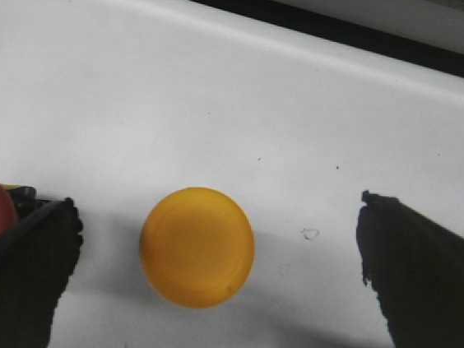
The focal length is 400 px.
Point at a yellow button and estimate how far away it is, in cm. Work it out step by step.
Pixel: (197, 245)
Opposite edges: (197, 187), (197, 307)
Apparent size = 307 - 187 = 120 px
True size ~ 3.8 cm
Distance = focal length * true size / apparent size = 400 * 3.8 / 120 = 12.7 cm
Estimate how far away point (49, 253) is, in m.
0.086
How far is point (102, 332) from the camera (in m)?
0.187
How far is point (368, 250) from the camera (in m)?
0.098
